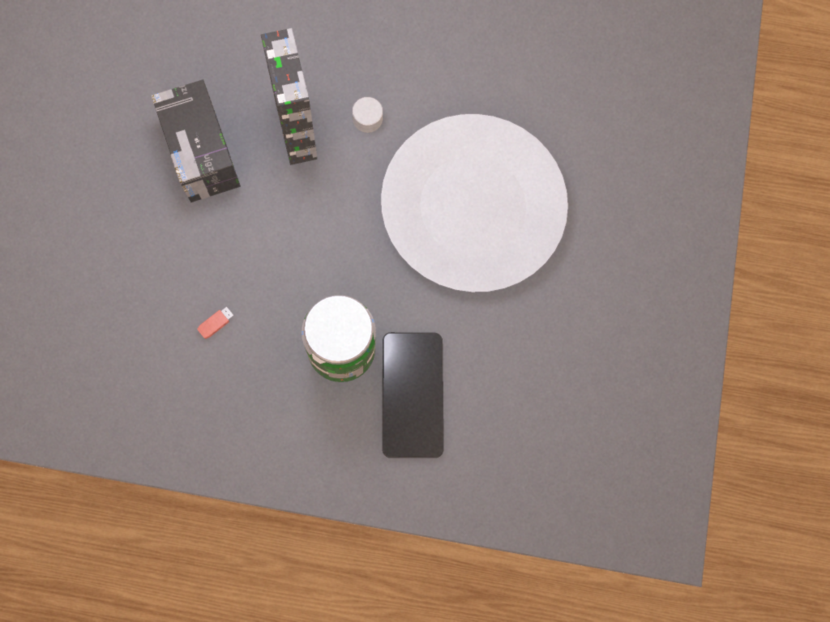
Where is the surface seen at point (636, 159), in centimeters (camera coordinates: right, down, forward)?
(30.1, -20.5, 130.7)

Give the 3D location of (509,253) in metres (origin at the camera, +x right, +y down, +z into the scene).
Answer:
(0.124, -0.075, 1.261)

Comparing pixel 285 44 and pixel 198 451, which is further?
pixel 198 451

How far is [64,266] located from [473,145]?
1.829 ft

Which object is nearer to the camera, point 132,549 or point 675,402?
point 675,402

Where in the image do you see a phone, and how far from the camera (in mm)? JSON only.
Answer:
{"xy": [412, 395], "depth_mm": 1213}

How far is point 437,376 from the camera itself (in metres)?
1.220

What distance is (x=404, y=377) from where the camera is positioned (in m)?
1.217

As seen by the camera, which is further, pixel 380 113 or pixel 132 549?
pixel 132 549

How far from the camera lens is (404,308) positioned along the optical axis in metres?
1.246

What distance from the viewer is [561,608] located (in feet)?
5.921

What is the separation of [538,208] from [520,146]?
8.8cm

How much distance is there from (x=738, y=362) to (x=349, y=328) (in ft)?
3.608

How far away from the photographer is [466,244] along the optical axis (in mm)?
1265

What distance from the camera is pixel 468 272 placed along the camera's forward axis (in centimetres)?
124.7

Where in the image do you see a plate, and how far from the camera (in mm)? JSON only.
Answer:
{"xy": [474, 202], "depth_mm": 1278}

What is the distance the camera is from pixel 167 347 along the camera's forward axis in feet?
4.003

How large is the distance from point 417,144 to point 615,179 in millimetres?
272

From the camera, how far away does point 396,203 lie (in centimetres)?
126.0
